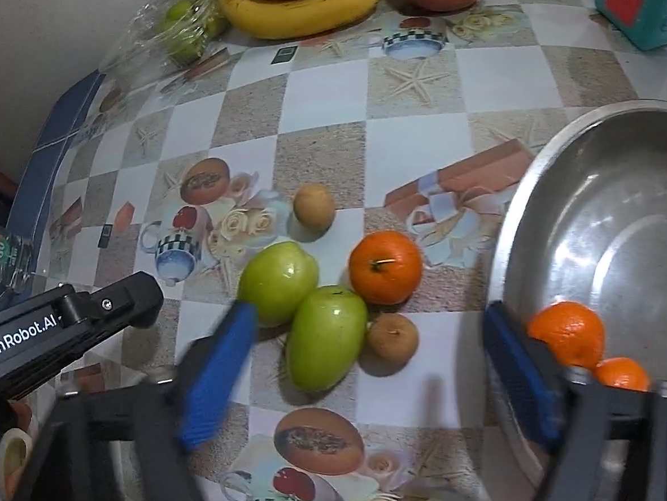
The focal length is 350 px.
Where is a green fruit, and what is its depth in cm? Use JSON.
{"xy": [327, 333], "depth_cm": 15.2}
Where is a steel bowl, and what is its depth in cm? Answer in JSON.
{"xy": [644, 215], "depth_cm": 15.6}
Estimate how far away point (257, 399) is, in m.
0.18
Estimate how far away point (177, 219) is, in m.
0.25
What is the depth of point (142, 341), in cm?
21.4
